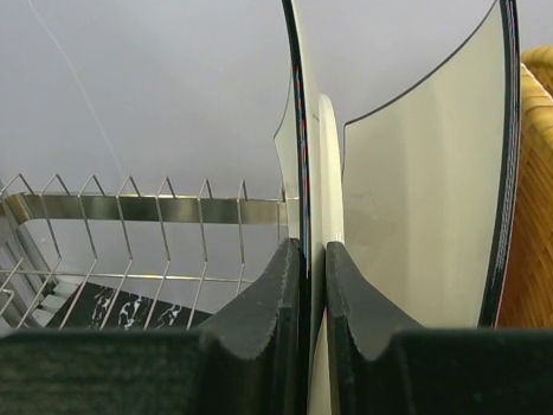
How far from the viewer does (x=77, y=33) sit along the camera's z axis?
1.555 feet

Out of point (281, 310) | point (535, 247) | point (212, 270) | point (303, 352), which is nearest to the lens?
point (281, 310)

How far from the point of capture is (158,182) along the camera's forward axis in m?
0.575

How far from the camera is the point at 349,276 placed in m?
0.109

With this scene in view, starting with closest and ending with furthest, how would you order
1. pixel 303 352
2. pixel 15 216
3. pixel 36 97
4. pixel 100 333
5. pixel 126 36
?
pixel 100 333 < pixel 303 352 < pixel 15 216 < pixel 126 36 < pixel 36 97

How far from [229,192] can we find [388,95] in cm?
22.5

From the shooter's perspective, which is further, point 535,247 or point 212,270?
point 212,270

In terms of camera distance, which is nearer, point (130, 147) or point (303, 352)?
point (303, 352)

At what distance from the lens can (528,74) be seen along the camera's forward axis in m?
0.170

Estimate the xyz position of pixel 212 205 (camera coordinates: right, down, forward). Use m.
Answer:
(-0.050, -0.002, 0.376)

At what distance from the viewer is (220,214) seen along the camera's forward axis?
380mm

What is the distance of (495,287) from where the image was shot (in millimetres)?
127

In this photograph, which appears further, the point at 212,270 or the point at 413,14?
the point at 212,270

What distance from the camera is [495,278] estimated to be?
5.02 inches

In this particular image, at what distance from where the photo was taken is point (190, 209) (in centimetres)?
37.9

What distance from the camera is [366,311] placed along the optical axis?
0.088 m

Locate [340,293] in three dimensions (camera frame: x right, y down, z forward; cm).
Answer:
(1.4, 1.8, 9.8)

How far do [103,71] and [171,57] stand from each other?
8.7cm

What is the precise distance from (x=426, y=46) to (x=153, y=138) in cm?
31.3

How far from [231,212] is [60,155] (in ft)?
1.093

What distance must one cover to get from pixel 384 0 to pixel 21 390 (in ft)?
1.253

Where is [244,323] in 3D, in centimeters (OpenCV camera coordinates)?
(-0.6, 2.0, 8.4)
